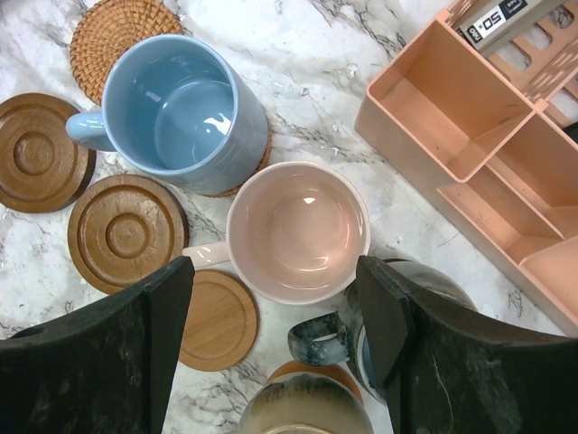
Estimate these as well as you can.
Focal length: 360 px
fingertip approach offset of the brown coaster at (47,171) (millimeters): 160
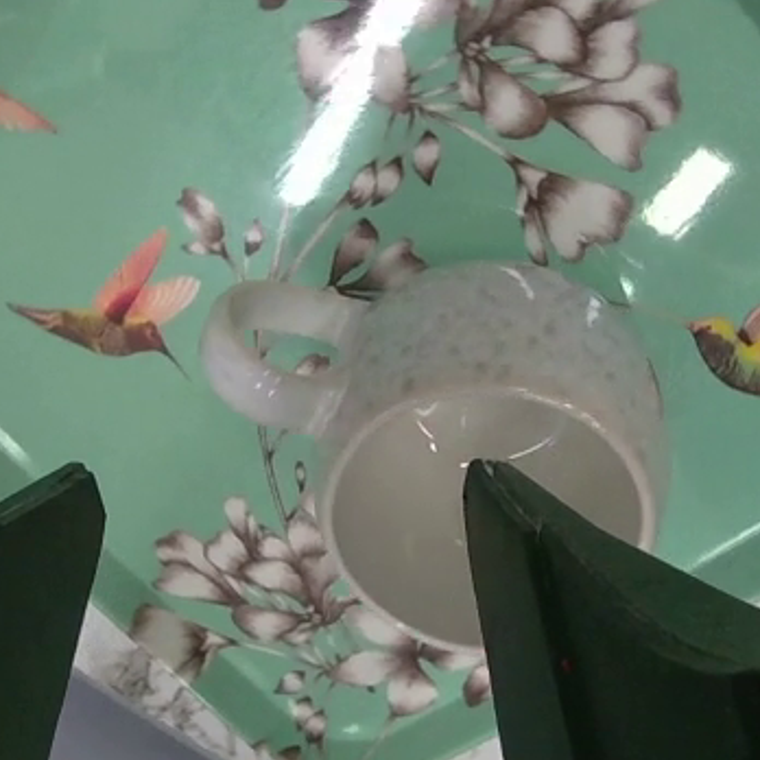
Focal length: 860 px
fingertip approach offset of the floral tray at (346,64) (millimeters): 147
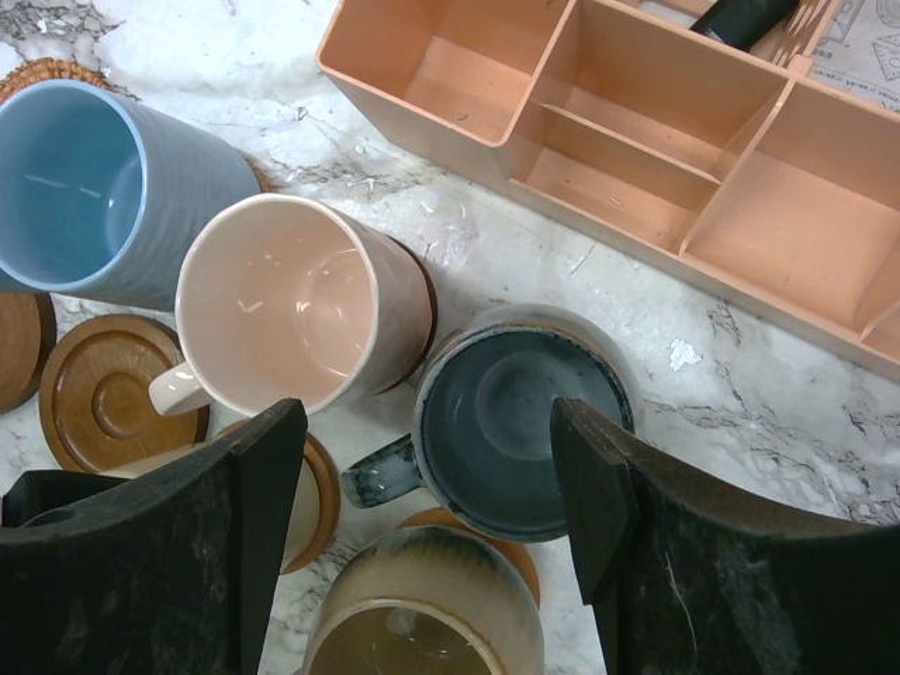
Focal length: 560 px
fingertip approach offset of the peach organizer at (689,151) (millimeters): 153
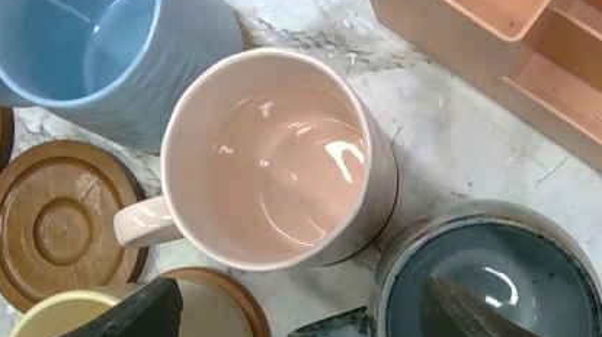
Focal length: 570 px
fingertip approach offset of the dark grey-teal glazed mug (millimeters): 80
